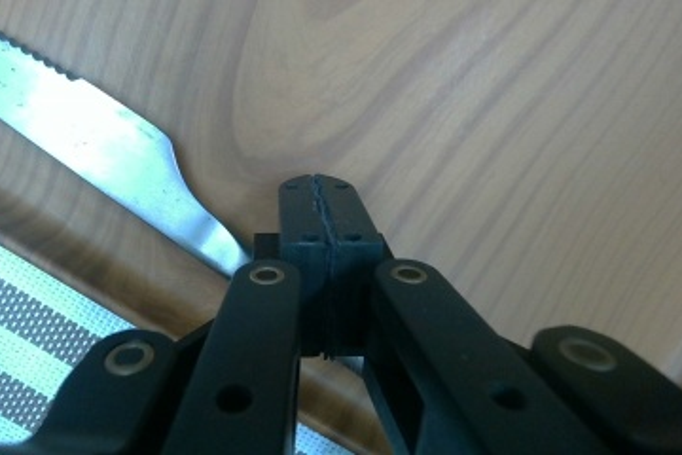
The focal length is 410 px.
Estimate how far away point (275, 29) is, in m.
0.105
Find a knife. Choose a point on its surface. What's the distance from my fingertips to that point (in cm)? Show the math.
Where the fingertips would meet: pixel (321, 235), depth ≈ 11.2 cm
Knife: pixel (89, 122), depth ≈ 10.5 cm
Ahead = object depth − fingertip depth = 10.5 − 11.2 = -0.7 cm
Right of the fingertips ≈ -5.9 cm
Down from the fingertips ≈ -2.9 cm
Distance = √(ahead² + right² + down²) = √((-0.7)² + (-5.9)² + (-2.9)²) = 6.6 cm
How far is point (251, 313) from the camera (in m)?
0.066
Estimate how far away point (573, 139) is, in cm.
11.3
